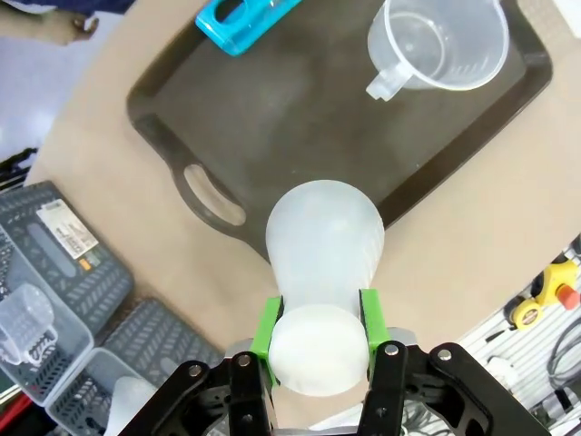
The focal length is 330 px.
**For this image, determine the depth of pixel x=146, y=122.
A) 21 inches
B) 12 inches**
B)

**Looking at this photo, would you say the flask at x=323, y=245 is nearer to the camera than the tray at x=272, y=117?
A) No
B) Yes**
B)

**Which sits in front relative to the camera, pixel x=113, y=302 or pixel x=258, y=315?
A) pixel x=113, y=302
B) pixel x=258, y=315**
A)

**Quick one: depth of pixel x=360, y=321?
A) 5 inches
B) 9 inches
C) 3 inches**
A)

**From where this photo was taken, how far away is pixel x=276, y=318?
A) 5 inches
B) 10 inches**
A)

**So how far away from us is pixel x=156, y=323 in this picture?
A) 79 inches
B) 26 inches
C) 45 inches
D) 15 inches**
D)

**depth of pixel x=238, y=180
A) 6 inches
B) 14 inches**
B)

